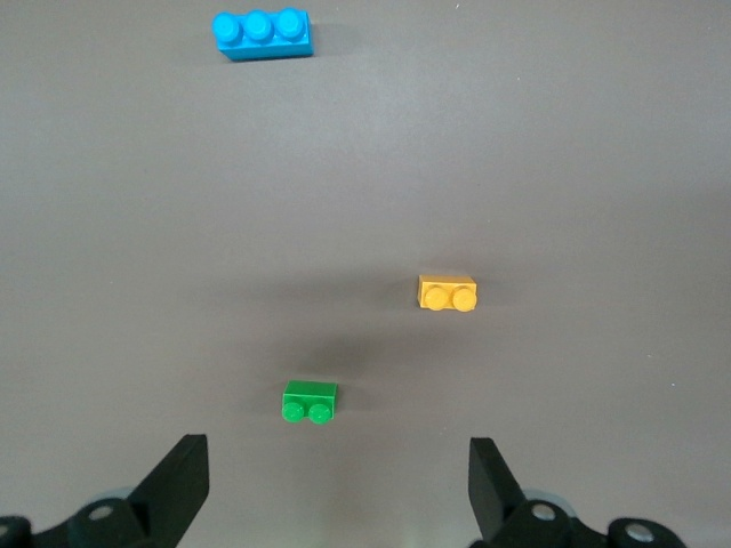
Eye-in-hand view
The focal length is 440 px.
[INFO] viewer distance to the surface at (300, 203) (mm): 516
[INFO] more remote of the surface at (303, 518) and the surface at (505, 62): surface at (303, 518)
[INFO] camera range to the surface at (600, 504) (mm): 608
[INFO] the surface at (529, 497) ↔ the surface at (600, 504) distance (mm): 100
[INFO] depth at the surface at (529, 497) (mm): 604
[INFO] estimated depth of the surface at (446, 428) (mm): 581
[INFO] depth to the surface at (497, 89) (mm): 489
